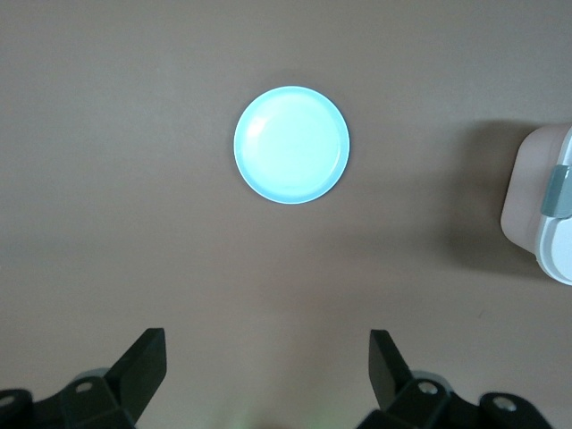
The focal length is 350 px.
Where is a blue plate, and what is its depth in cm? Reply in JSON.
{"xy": [290, 136], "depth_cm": 56.4}
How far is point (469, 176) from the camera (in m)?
0.576
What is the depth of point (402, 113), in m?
0.559
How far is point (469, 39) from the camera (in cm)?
53.5
